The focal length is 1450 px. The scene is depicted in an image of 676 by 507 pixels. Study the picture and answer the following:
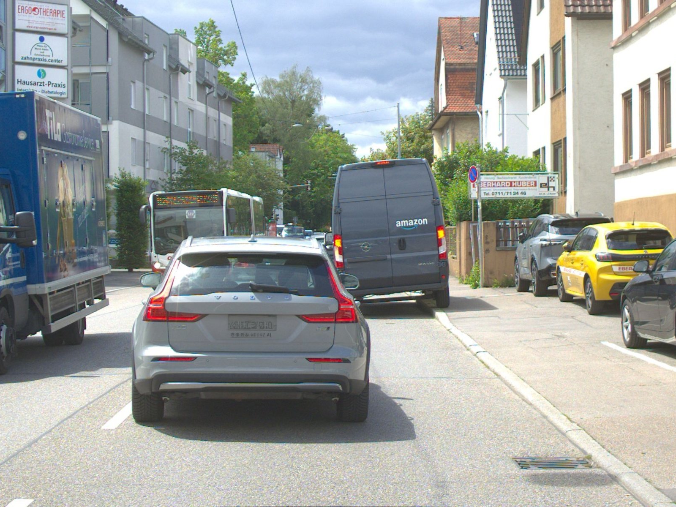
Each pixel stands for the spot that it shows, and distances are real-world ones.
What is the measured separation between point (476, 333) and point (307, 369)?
1160cm

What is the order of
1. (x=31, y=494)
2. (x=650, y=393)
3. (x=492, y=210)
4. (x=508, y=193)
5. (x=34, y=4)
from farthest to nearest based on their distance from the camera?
(x=34, y=4)
(x=508, y=193)
(x=492, y=210)
(x=650, y=393)
(x=31, y=494)

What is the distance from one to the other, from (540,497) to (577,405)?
431 cm

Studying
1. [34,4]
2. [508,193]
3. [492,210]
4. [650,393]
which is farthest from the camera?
[34,4]

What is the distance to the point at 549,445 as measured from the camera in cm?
1067

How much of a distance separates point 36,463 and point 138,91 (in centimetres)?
6377

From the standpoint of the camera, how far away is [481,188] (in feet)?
135

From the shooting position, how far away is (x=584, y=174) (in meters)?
39.4

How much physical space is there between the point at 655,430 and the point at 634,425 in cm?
32

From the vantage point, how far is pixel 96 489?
8541mm

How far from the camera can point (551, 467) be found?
968 cm

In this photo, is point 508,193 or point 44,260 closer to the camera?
point 44,260

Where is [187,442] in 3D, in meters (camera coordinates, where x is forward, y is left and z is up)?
(10.55, 1.10, -1.37)

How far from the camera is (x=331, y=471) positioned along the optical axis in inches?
367

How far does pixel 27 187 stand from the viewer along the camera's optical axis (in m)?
17.0

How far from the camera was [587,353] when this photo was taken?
58.4 ft

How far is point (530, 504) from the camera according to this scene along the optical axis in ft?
27.2

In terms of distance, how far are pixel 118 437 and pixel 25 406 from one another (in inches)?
86.1

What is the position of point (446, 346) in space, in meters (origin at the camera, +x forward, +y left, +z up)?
(19.43, -1.46, -1.24)

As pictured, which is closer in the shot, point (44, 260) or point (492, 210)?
point (44, 260)

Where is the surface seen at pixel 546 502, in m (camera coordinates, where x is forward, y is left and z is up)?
(8.32, -1.20, -1.42)

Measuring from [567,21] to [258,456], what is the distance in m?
34.5
